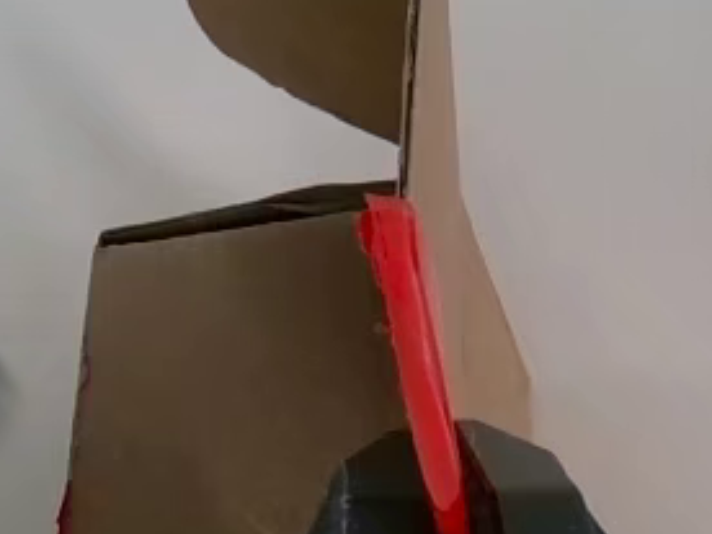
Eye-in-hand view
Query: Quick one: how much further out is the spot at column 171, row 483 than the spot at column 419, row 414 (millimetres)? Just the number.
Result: 45
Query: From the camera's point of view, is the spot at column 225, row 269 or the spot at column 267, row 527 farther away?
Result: spot at column 225, row 269
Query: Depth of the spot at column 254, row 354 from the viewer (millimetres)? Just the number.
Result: 128
